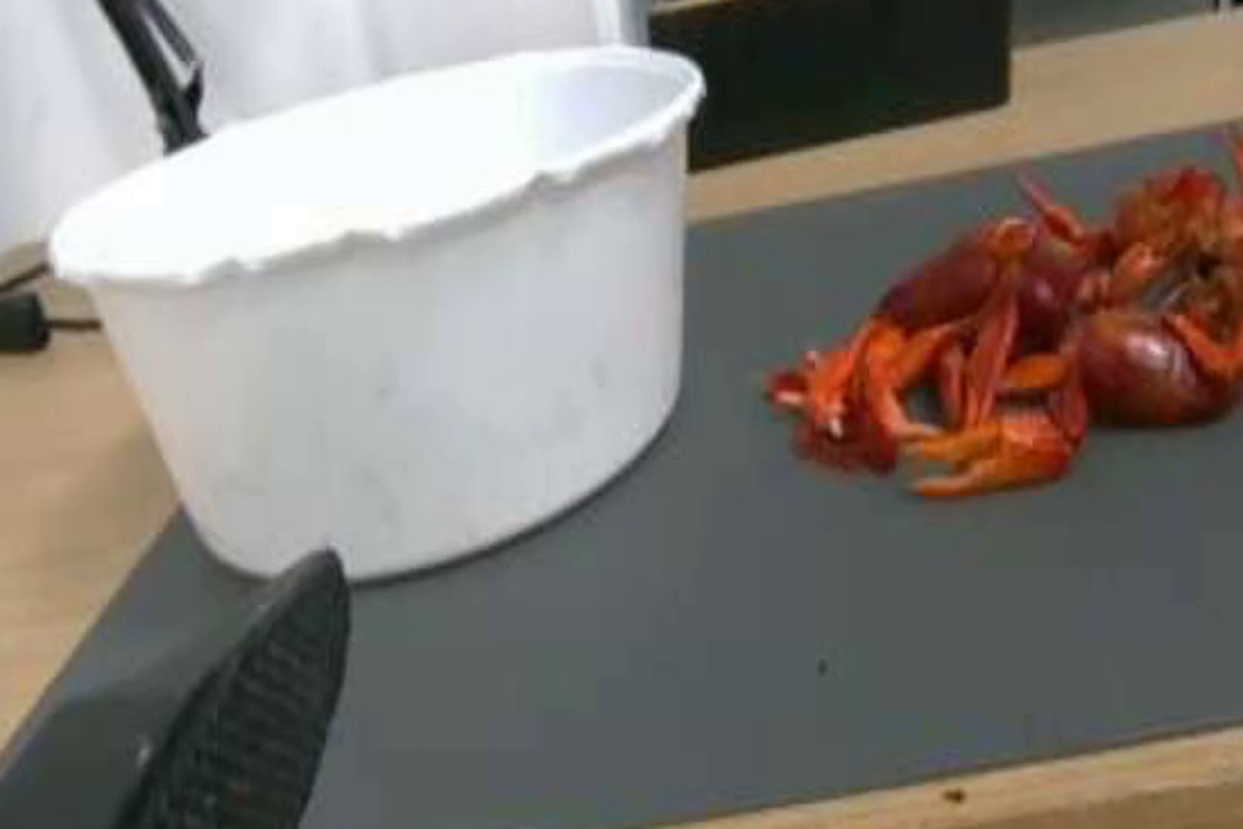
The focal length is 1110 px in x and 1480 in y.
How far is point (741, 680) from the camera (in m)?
0.29
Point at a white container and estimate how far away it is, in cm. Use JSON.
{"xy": [392, 302], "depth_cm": 32.5}
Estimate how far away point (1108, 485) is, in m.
0.34
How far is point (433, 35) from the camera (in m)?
0.85
